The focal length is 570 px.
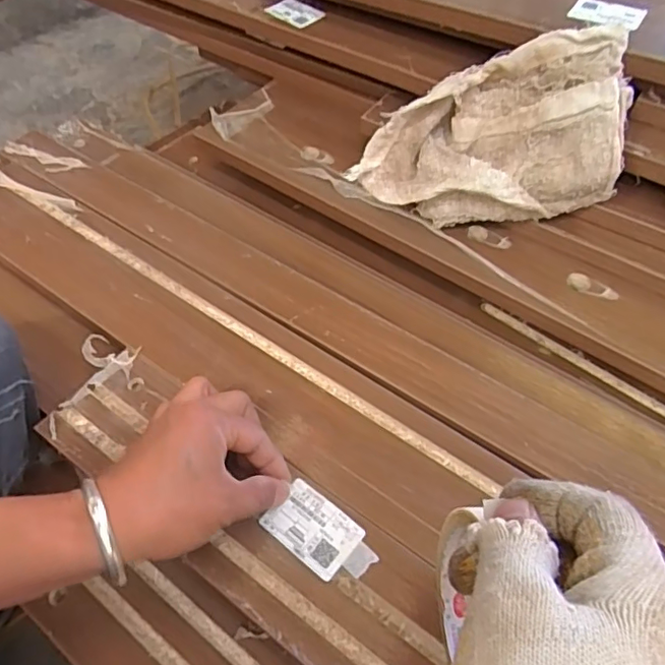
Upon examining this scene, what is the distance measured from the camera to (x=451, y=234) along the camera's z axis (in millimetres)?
536

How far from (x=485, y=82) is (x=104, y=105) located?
995 millimetres

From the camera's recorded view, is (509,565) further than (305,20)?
No

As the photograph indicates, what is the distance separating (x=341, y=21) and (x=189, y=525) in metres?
0.553

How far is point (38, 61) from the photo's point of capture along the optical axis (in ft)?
4.355

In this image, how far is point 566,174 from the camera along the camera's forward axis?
0.477 metres

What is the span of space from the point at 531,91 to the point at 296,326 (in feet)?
0.955

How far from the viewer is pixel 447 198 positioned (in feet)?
1.675

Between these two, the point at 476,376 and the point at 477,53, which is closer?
the point at 476,376

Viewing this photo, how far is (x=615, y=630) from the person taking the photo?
17.9 centimetres

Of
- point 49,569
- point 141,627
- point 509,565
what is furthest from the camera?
point 141,627

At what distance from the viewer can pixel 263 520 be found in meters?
0.378

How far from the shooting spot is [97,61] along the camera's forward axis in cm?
131.7

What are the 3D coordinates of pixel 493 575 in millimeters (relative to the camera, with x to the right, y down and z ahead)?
(57, 86, 202)

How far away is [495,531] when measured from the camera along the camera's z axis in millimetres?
219

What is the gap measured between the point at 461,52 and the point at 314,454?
0.419m

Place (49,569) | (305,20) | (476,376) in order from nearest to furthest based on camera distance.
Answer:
(49,569), (476,376), (305,20)

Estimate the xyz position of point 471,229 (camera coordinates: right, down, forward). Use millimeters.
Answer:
(134, -100, 549)

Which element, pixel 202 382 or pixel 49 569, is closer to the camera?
pixel 49 569

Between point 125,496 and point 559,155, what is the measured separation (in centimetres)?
42.6

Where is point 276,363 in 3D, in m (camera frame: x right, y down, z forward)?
(-0.045, 0.025, 0.459)

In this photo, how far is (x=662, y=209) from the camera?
48.5 centimetres

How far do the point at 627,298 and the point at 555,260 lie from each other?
67mm
